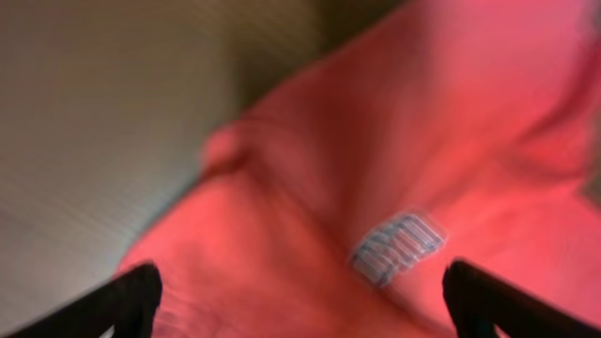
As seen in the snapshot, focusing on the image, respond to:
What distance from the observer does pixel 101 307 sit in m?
0.07

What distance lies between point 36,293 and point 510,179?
39.0 cm

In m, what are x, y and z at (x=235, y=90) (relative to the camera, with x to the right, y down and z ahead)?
(-0.051, -0.060, 0.231)

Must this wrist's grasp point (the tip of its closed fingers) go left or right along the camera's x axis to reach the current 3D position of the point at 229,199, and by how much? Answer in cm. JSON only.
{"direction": "left", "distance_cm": 5.4}

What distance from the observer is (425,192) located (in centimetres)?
26.3

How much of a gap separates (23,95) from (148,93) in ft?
0.26

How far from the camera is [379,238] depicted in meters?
0.26

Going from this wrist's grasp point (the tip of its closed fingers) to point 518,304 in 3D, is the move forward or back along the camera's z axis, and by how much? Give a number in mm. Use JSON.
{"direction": "back", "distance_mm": 30}

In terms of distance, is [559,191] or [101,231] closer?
[101,231]

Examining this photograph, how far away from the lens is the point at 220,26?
0.744 ft

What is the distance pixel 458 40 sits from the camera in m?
0.26

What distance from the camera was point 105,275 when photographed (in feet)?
0.72

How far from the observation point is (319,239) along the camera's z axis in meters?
0.25

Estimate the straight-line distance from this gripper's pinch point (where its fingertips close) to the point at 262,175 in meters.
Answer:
0.15

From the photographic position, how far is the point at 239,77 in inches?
9.09

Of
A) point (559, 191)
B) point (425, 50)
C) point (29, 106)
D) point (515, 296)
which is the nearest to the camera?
point (515, 296)

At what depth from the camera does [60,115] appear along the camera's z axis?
0.689 ft

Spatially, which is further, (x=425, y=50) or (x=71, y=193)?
(x=425, y=50)

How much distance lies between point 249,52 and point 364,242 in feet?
0.58

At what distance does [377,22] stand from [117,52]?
0.653ft

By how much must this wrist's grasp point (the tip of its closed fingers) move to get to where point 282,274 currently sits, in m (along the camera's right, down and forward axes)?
(-0.015, 0.049, 0.145)

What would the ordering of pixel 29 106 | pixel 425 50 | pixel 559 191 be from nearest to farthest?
1. pixel 29 106
2. pixel 425 50
3. pixel 559 191

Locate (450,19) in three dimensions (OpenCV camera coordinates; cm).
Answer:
(12.5, -12.8, 25.7)

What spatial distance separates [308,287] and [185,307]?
0.10 metres

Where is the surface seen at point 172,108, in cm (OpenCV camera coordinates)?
(-9.6, -4.5, 22.3)

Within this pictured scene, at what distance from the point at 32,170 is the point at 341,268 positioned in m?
0.24

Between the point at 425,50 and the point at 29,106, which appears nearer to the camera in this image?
the point at 29,106
